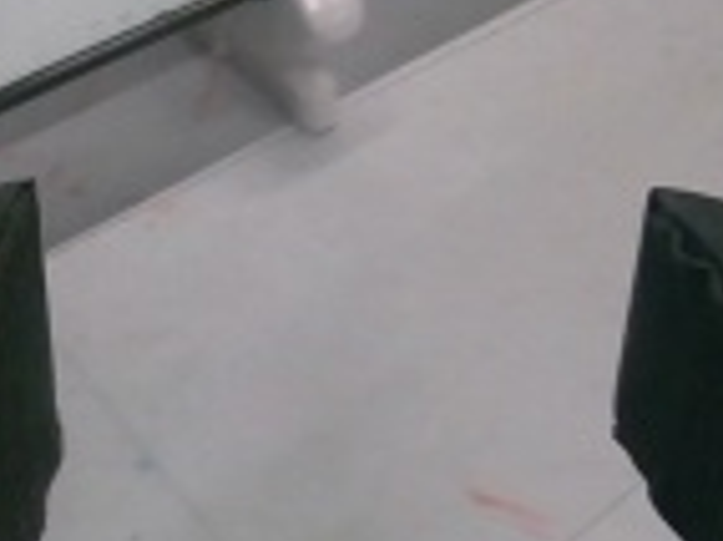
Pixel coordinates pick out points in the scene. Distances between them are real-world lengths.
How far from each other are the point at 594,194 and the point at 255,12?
75 mm

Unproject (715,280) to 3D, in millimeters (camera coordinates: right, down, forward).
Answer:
(30, 1, 97)

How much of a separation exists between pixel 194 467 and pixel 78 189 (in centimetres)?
6.1

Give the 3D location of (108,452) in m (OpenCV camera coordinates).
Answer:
(-0.040, 0.029, 0.168)

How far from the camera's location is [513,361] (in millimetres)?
194

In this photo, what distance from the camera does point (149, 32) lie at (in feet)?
0.606

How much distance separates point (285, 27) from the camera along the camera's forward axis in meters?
0.203

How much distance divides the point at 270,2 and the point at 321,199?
0.037m

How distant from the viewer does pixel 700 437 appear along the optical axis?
99 millimetres

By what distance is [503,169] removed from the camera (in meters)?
0.223

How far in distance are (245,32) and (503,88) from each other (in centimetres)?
5.7

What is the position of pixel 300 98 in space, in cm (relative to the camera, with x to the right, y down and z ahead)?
(-1.2, -3.3, 21.6)

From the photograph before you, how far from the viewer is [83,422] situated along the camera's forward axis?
0.171 meters

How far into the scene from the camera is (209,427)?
0.175 metres

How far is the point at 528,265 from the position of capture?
0.208m

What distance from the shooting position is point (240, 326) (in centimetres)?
18.8
